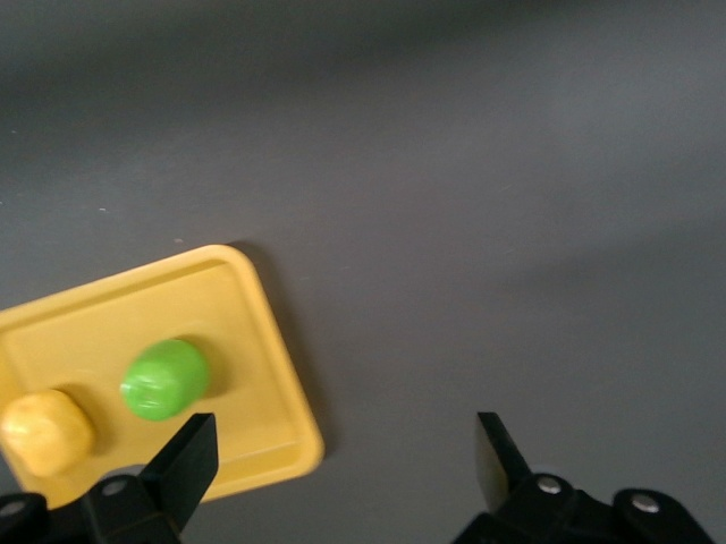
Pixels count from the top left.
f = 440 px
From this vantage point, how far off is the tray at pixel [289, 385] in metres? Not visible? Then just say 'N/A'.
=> 0.444 m.
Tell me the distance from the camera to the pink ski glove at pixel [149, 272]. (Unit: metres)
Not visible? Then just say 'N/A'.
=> N/A
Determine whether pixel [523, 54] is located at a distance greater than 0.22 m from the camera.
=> Yes.
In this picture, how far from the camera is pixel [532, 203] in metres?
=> 0.431 m.
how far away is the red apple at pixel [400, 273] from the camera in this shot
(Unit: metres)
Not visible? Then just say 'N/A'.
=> N/A
